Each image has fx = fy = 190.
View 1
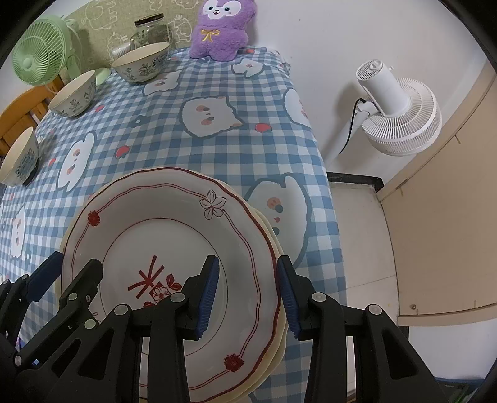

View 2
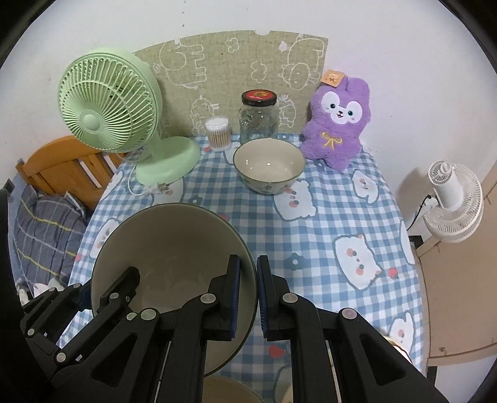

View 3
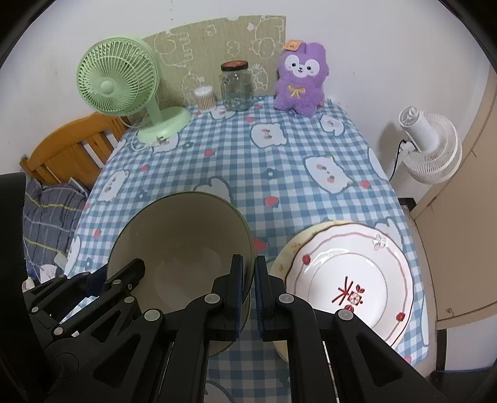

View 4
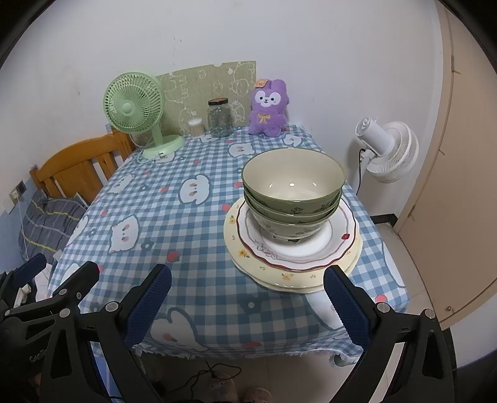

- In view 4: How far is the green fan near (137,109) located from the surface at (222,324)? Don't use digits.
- twenty-three inches
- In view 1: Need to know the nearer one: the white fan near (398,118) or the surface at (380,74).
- the surface at (380,74)
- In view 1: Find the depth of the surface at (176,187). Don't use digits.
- five inches
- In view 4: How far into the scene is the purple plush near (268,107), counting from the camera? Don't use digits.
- twenty-three inches
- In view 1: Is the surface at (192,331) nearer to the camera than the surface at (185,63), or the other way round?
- the surface at (192,331)
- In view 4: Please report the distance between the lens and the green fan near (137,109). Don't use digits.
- seventeen inches
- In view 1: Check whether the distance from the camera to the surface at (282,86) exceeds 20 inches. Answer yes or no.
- no
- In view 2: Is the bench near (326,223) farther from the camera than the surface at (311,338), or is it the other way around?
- the bench near (326,223)
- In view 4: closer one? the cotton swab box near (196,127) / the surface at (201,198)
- the surface at (201,198)
